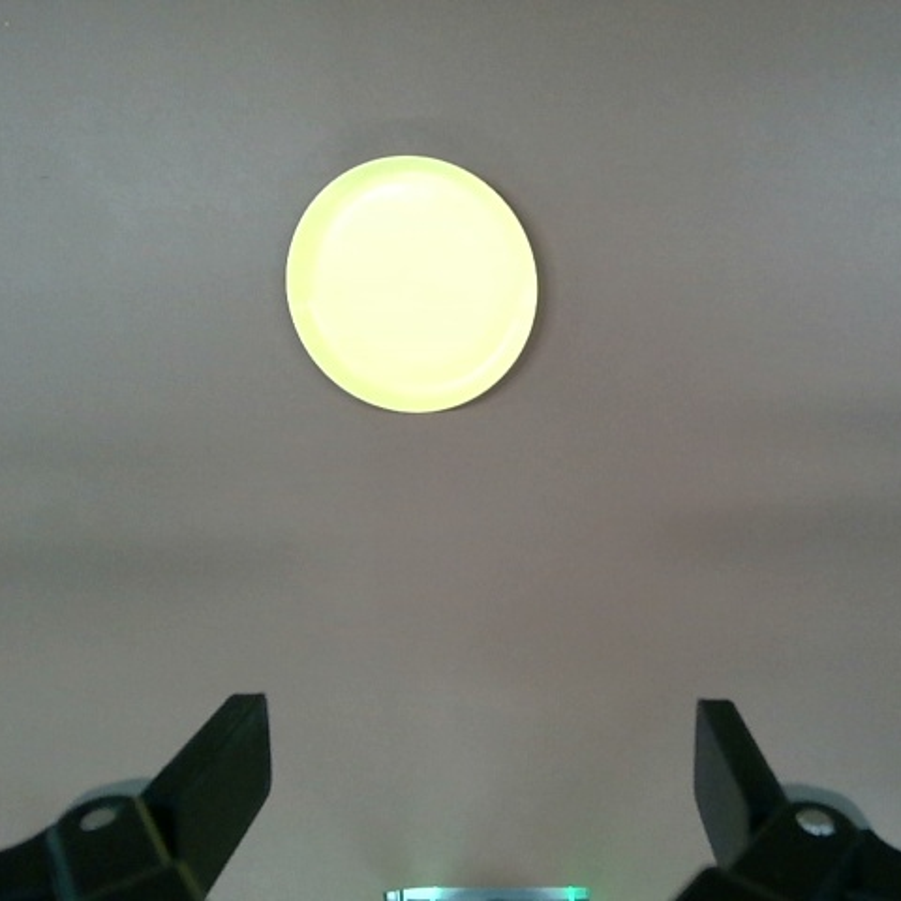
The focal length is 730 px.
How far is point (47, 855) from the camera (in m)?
0.100
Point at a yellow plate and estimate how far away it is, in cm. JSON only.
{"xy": [410, 261], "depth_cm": 54.2}
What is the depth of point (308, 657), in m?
0.629
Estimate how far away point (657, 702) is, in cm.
63.7
